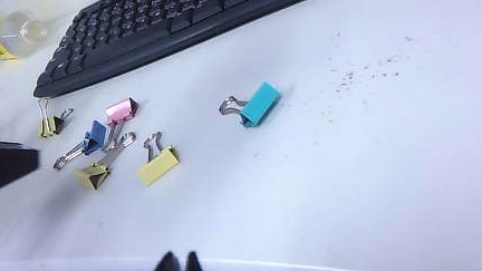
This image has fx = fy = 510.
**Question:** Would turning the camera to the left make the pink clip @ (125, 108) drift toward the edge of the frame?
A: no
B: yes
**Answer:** A

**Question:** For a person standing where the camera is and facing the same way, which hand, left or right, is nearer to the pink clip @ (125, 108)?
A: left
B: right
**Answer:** A

